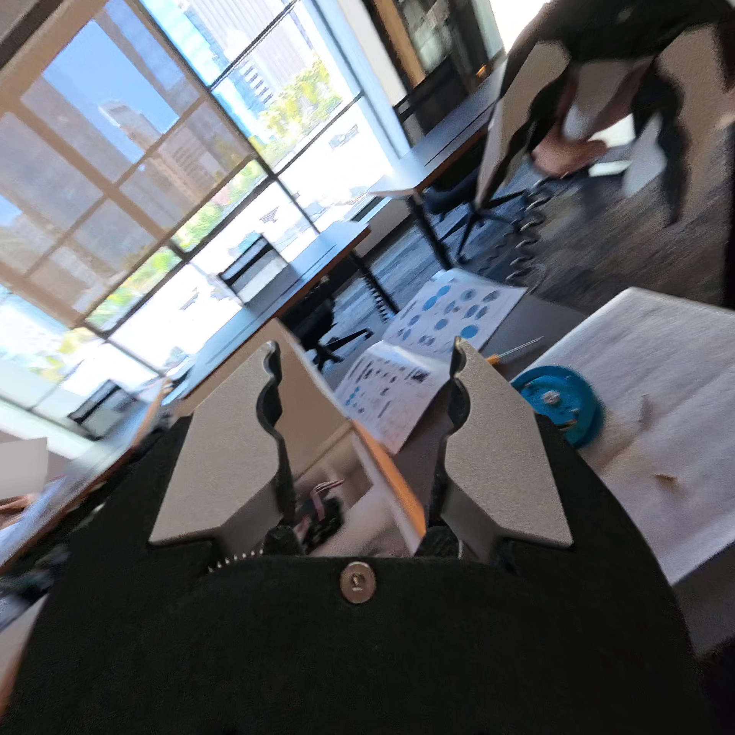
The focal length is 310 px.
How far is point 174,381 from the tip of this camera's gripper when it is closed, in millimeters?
2904

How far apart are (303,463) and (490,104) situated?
1.81 metres

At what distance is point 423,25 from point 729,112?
11.924 ft

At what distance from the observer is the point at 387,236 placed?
3497 mm

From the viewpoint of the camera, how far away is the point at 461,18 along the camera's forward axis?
272.1 cm

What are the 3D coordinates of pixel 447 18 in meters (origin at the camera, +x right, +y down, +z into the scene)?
(0.683, -2.985, 2.638)

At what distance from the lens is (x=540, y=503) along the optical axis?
0.07 metres

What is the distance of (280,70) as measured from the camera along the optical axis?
109.67 inches

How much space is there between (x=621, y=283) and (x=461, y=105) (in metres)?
1.41

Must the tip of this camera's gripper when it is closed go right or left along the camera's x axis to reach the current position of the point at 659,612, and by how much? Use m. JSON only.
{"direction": "right", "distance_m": 0.048}

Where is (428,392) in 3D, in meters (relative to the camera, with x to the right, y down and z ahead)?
(0.113, 0.046, 0.573)

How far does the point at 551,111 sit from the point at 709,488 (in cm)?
35.2

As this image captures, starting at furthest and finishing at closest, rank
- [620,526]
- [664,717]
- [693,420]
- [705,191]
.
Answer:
[705,191], [693,420], [620,526], [664,717]

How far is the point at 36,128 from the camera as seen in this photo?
95.98 inches

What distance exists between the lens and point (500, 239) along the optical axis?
2094 millimetres

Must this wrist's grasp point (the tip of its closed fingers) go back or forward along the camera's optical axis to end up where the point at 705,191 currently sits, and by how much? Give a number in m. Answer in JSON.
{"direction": "forward", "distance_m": 1.200}

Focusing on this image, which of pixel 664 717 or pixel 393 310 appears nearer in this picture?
pixel 664 717

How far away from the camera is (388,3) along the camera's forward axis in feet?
8.45

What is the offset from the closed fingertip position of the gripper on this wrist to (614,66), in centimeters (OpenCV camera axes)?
(15.0, -16.7, 3.3)

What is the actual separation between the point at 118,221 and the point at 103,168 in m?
0.41

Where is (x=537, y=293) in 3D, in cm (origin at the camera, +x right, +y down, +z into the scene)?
(86.8, -37.9, 157.7)

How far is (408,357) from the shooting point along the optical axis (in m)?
0.68

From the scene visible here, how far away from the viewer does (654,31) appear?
169 mm

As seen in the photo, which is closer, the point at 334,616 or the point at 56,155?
the point at 334,616

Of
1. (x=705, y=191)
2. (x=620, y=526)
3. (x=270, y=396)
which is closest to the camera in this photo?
(x=620, y=526)

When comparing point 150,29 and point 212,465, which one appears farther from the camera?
point 150,29

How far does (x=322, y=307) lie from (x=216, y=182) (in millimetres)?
2062
